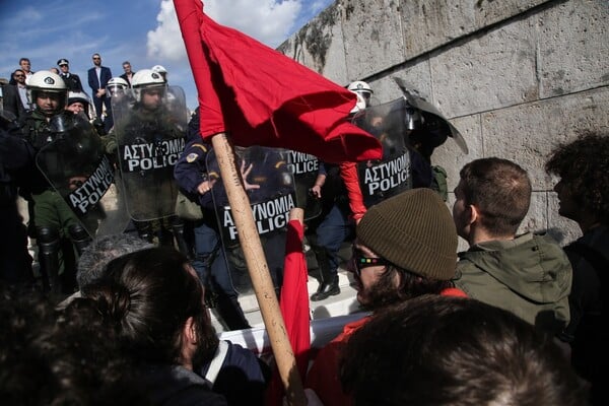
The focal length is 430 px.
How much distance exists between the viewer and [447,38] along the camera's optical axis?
153 inches

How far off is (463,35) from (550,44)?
2.62ft

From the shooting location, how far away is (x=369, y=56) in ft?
16.1

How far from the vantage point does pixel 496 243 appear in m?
1.62

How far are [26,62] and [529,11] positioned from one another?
9.75 m

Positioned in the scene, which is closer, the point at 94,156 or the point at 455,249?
the point at 455,249

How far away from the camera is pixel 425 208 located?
126 cm

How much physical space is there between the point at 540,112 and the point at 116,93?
3.38 m

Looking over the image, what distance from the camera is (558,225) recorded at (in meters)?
3.29

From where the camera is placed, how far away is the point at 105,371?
572 mm

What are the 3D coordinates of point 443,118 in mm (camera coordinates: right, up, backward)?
(1289, 788, -3961)

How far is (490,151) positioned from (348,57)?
7.72 ft

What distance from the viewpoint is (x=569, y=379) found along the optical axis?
62cm

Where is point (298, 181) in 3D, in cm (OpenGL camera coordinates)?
(-5, 20, -383)

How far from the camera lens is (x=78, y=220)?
11.8ft

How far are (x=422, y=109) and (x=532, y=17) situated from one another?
3.56ft

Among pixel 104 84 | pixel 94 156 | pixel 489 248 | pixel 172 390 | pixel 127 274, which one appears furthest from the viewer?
pixel 104 84

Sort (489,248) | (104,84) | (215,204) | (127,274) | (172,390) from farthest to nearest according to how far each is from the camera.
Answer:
(104,84), (215,204), (489,248), (127,274), (172,390)

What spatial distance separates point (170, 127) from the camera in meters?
3.66

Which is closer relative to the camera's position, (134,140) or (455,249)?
(455,249)

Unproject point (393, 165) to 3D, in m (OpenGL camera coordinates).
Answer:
(0.77, 0.32, -3.69)

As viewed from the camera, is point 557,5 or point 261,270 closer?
point 261,270

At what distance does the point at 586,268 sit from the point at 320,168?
2.53 m
